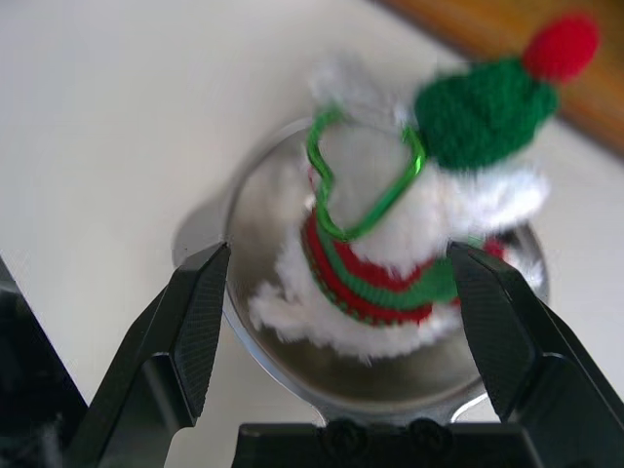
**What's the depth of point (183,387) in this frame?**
2.8 inches

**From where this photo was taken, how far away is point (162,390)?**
2.7 inches

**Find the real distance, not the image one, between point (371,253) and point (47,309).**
8.4 inches

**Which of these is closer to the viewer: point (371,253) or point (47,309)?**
point (371,253)

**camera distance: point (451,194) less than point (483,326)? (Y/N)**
N

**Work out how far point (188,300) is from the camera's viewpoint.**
3.0 inches

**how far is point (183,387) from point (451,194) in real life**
3.6 inches

